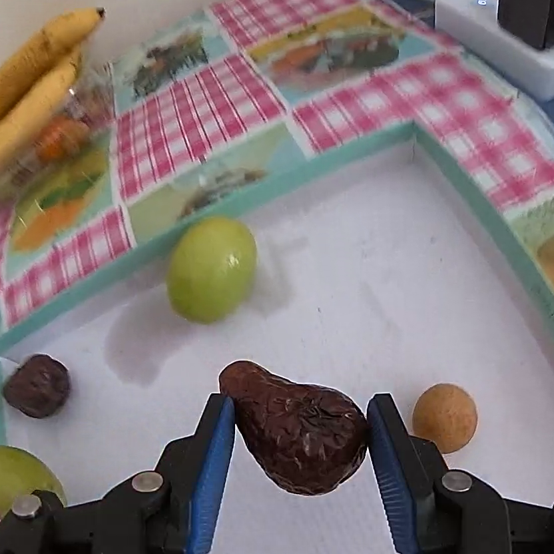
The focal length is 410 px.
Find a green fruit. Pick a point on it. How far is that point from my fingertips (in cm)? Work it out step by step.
Where the fingertips would meet: at (299, 413), depth ≈ 12.9 cm
Green fruit: at (215, 259), depth ≈ 17.6 cm
Ahead = object depth − fingertip depth = 17.6 − 12.9 = 4.7 cm
Right of the fingertips ≈ -3.7 cm
Down from the fingertips ≈ -5.5 cm
Distance = √(ahead² + right² + down²) = √(4.7² + (-3.7)² + (-5.5)²) = 8.1 cm
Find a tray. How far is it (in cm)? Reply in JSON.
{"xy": [396, 283], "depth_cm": 18.8}
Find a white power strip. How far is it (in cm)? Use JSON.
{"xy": [466, 12], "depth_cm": 22.2}
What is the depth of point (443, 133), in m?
0.212
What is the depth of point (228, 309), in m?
0.187
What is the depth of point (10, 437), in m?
0.199
